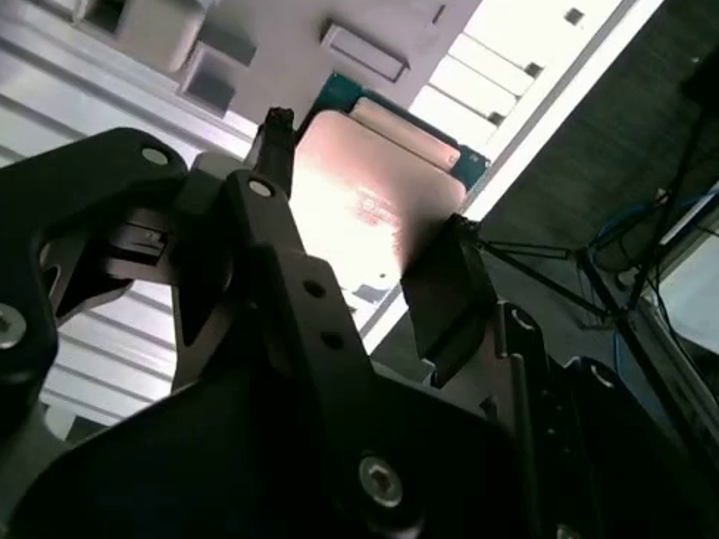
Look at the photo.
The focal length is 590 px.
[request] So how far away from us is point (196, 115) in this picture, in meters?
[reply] 0.399 m.
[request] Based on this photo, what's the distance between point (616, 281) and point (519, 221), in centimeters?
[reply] Looks like 31.0 cm.
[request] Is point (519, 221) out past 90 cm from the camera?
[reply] Yep
